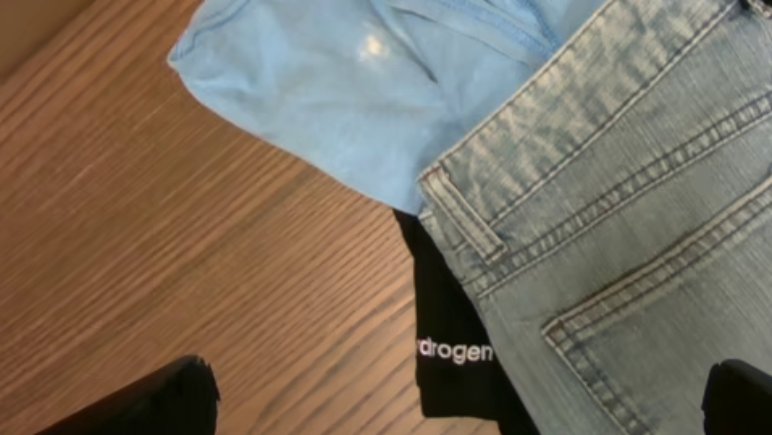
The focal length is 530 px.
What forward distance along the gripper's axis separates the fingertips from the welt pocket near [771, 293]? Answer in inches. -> 4.4 in
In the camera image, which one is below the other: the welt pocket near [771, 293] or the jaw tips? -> The jaw tips
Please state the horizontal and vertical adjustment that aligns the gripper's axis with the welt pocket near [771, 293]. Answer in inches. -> Right 5.2 in, then down 2.3 in
